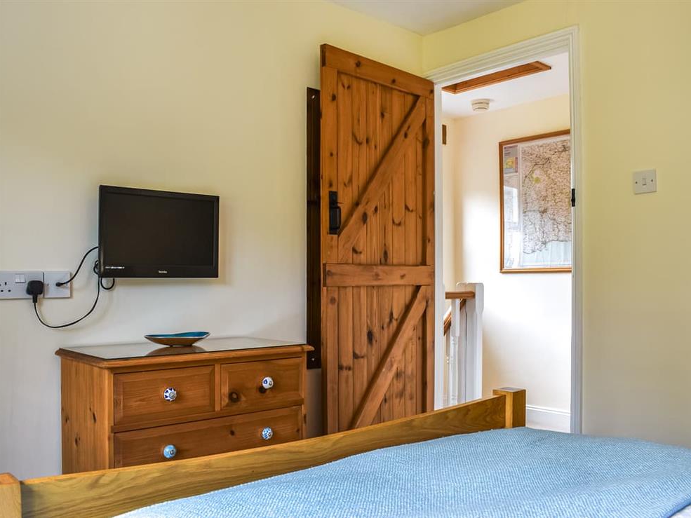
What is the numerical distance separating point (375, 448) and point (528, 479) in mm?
411

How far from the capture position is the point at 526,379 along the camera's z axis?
5.13 metres

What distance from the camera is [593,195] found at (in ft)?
9.77

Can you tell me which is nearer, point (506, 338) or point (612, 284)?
point (612, 284)

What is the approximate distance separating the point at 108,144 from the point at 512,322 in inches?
143

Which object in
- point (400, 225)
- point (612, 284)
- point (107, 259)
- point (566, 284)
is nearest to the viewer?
point (107, 259)

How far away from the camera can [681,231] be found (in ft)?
8.79

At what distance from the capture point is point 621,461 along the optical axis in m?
1.33

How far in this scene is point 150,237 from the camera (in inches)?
99.8

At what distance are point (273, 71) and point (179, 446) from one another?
179cm

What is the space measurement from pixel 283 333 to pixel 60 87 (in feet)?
4.66

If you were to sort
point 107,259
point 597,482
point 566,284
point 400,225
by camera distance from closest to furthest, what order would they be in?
point 597,482, point 107,259, point 400,225, point 566,284

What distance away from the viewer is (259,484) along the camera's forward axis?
1.12 meters

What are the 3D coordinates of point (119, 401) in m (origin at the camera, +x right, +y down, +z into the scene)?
(-0.69, 0.44, 2.01)

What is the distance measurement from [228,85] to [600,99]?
1.68 meters

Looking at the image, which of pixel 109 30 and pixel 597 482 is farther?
pixel 109 30

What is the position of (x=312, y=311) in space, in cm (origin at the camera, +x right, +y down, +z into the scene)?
(-16, 26, 319)

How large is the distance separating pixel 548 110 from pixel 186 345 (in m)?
3.73

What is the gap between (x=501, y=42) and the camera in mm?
3383

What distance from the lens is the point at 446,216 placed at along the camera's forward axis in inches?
223

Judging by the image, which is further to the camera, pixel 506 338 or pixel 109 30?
pixel 506 338

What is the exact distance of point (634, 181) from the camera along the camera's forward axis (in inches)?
112

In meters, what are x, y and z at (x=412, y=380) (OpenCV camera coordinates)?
(0.37, 0.66, 3.56)
